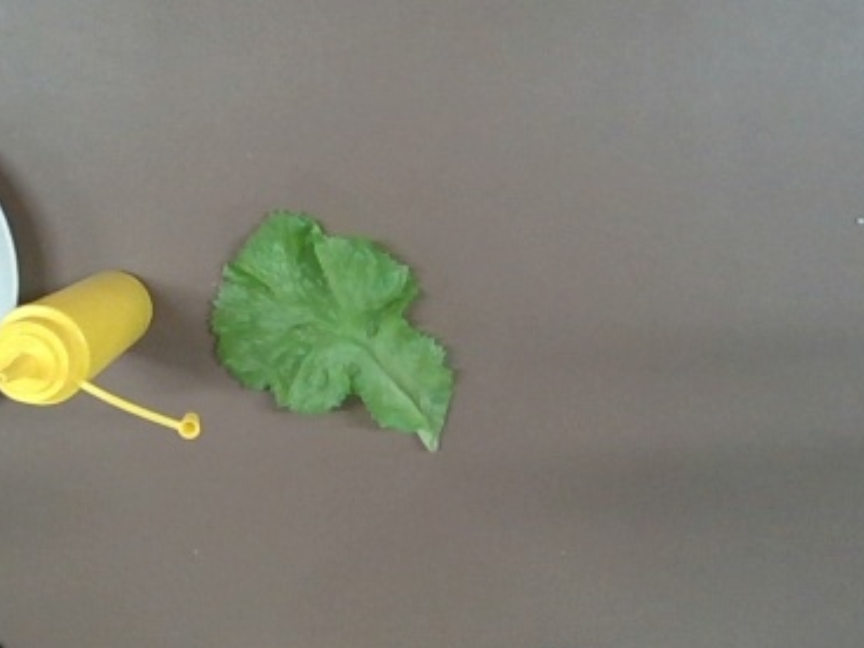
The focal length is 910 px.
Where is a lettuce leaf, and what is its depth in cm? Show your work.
Position in the image: (313, 327)
Edges: (220, 290), (444, 353)
Apparent span = √((444 − 220)² + (353 − 290)²) = 233 px
Actual span ≈ 14.0 cm
Distance = focal length × actual span / apparent span = 910 × 14.0 / 233 = 54.7 cm
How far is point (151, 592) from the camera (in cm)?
59.7
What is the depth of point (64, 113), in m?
0.531
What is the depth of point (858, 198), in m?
0.532
